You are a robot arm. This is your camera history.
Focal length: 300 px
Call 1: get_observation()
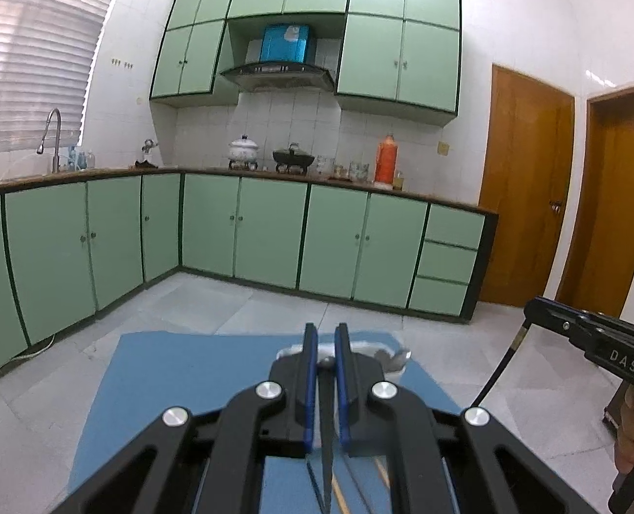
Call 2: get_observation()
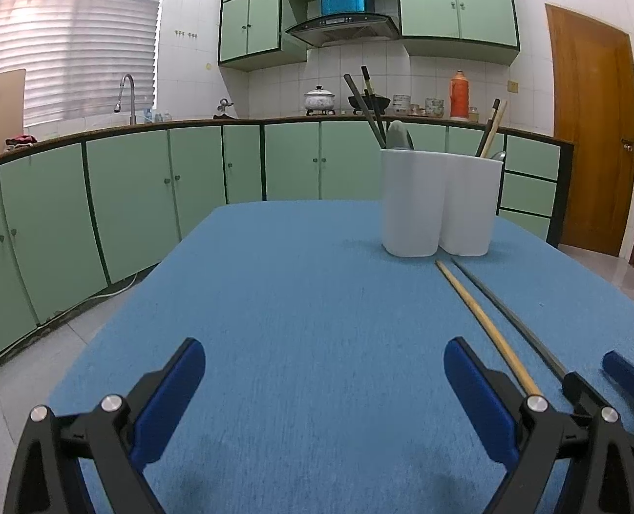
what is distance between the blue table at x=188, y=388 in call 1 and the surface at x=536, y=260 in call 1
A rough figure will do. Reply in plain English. About 274 cm, straight-line.
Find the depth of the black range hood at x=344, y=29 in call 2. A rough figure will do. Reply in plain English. That's 170 cm.
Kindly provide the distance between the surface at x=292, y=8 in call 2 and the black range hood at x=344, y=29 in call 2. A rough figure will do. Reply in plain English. My estimate is 60 cm.
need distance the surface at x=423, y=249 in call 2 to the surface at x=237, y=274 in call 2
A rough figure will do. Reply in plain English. ~21 cm
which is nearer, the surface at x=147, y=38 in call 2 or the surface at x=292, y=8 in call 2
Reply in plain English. The surface at x=147, y=38 in call 2 sits closer.
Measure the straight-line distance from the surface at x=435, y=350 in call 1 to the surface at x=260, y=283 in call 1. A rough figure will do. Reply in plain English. ~122 cm
